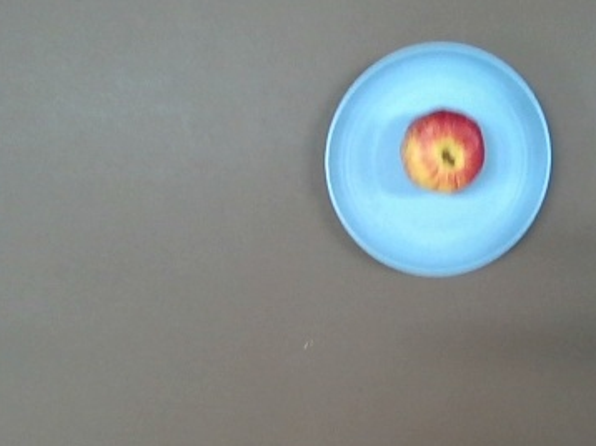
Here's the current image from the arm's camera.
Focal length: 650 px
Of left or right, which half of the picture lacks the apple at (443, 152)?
left

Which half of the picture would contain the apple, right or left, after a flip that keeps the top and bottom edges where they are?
left

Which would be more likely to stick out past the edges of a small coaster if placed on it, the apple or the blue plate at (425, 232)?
the blue plate

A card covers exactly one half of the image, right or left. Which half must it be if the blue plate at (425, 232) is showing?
left

